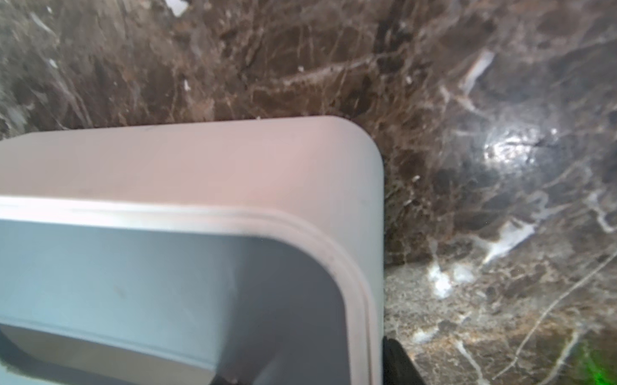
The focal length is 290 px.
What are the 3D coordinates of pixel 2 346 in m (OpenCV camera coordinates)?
(-0.112, 0.052, 0.106)

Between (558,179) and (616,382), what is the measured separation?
3.60 inches

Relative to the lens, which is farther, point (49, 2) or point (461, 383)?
point (461, 383)

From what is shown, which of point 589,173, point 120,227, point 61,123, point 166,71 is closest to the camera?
point 120,227

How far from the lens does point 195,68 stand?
0.10 m

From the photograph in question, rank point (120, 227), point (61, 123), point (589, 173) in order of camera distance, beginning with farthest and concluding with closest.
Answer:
point (61, 123), point (589, 173), point (120, 227)

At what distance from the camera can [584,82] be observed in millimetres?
75

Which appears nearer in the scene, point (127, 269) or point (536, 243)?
point (127, 269)

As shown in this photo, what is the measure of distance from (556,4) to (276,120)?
8.3 cm

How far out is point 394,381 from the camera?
0.244 feet

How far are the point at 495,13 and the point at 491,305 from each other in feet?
0.32

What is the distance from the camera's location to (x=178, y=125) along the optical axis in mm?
112

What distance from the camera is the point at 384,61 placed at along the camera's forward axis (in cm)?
8.5

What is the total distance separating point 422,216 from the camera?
103 mm

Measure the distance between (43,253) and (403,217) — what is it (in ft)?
0.35

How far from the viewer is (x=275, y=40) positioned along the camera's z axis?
91 mm

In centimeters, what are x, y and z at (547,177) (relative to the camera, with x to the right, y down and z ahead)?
(7.4, -0.4, 8.7)

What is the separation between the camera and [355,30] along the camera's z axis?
0.275 ft

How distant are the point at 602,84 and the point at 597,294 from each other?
70 millimetres

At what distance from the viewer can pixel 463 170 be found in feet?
0.30

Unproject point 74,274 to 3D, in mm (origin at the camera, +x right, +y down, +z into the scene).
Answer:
(-59, 19, 73)

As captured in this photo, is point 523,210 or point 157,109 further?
point 157,109
